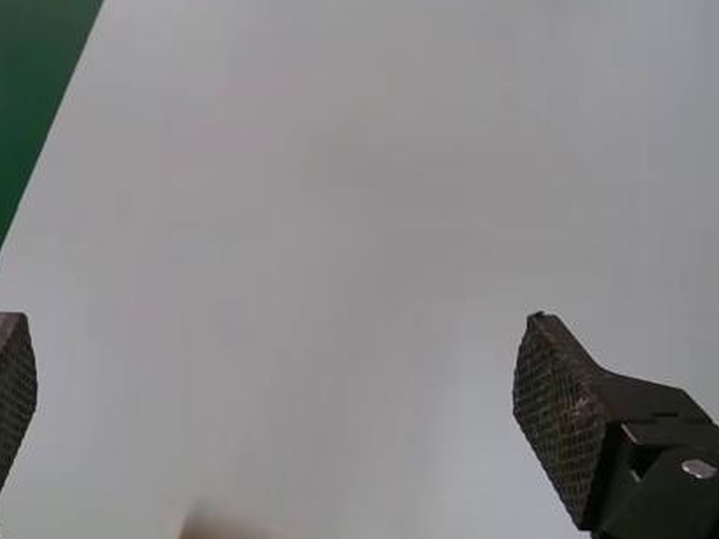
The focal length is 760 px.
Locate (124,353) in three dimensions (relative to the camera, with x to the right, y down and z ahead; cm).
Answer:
(-13.5, 4.8, 42.1)

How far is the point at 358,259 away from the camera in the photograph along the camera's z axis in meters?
0.446

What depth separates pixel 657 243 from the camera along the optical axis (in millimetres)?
449

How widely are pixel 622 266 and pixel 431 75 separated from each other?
0.162 m

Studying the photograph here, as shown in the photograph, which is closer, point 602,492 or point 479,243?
point 602,492

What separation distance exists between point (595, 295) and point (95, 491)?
11.48 inches

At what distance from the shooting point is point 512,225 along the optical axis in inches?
17.88

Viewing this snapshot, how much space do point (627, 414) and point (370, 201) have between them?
0.340 meters

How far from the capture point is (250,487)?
39.7cm

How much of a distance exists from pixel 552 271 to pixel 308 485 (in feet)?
0.586

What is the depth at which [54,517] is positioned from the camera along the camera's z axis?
15.23 inches

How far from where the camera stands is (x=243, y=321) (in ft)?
1.415

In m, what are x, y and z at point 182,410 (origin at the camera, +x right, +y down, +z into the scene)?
(-0.099, 0.079, 0.411)

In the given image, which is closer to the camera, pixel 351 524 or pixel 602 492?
pixel 602 492

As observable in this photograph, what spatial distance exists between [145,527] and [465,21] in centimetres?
36.6

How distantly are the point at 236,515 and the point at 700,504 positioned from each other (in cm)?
32.3

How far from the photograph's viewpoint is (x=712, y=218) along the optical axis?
0.455 m

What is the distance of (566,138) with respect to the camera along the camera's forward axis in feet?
1.563

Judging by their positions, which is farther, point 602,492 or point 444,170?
point 444,170

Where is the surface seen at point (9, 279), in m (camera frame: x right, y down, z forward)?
(-0.214, 0.006, 0.436)

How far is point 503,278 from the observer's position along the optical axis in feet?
1.446
